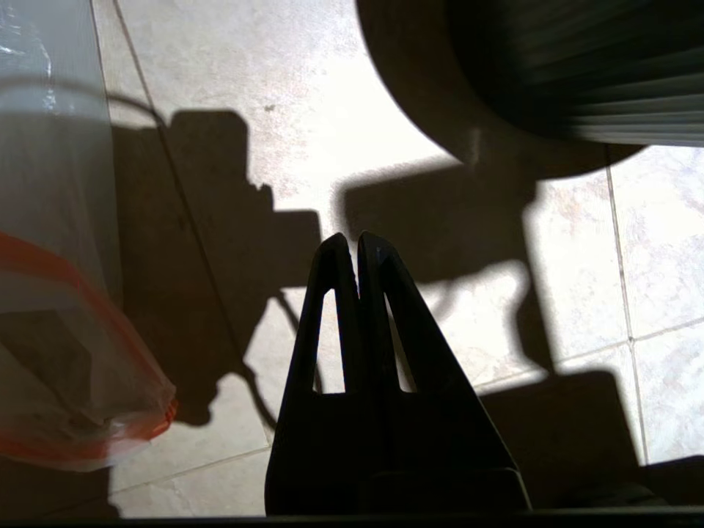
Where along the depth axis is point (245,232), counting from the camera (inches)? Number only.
14
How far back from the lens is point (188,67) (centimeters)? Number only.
32
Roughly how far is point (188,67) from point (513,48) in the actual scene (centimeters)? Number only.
21
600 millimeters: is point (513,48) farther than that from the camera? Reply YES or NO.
NO
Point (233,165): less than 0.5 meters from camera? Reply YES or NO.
YES
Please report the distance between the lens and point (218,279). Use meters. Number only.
0.35
